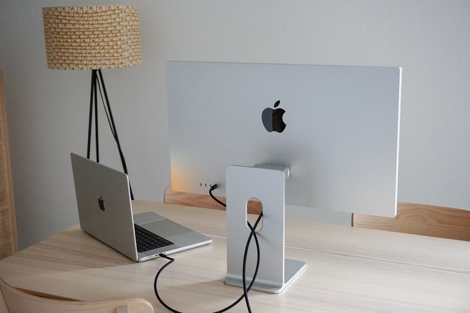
The laptop keyboard seen at (148, 240) is at a depth of 2.2 metres.
The silver laptop seen at (119, 216) is at a depth of 2.1 metres.
The point at (203, 7) is at a depth of 3.2 metres.
The monitor stand seen at (269, 232) is at a depth of 1.9 metres.
